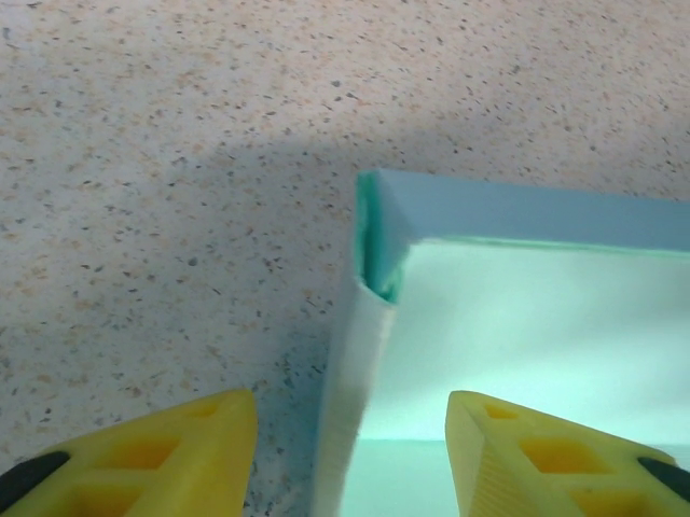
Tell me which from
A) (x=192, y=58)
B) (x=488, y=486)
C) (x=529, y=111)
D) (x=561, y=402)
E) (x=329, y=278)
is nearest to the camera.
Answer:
(x=488, y=486)

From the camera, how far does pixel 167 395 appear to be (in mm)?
140

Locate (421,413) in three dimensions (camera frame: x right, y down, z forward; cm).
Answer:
(2.6, 5.2, 14.0)

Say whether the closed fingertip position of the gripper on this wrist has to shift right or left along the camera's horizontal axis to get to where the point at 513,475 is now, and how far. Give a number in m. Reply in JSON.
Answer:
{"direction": "right", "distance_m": 0.023}

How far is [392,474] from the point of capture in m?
0.145

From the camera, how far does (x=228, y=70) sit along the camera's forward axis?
0.191 metres

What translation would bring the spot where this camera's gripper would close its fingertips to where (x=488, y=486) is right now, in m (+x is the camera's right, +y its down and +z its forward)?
(0.022, 0.003, -0.025)

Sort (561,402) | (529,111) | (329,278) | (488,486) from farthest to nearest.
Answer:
(529,111), (329,278), (561,402), (488,486)

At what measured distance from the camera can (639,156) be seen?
23.4 cm

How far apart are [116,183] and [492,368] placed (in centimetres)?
15.0

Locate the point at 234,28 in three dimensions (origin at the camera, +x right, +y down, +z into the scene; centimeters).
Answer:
(-5.3, -11.0, 20.0)

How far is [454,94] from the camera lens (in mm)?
218

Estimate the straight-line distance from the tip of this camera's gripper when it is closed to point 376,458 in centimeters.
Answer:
6.5

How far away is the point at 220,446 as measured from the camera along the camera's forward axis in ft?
0.233

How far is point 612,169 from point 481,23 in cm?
11.2

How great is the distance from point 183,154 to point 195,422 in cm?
12.7

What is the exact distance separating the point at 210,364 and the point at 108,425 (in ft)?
0.118

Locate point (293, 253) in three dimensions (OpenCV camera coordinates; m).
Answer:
(-0.020, -0.002, 0.168)

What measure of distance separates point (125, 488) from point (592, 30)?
1.089ft

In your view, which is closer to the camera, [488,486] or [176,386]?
[488,486]

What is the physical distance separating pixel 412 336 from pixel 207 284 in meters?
0.081

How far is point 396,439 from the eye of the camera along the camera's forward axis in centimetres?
15.0

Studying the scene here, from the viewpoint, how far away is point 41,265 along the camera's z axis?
14.5cm

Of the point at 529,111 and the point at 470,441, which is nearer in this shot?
the point at 470,441

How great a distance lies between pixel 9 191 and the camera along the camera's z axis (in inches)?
5.94

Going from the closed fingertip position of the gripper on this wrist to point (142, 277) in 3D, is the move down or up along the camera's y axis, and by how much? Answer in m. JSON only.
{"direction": "up", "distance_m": 0.027}

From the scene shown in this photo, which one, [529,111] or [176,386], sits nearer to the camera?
[176,386]
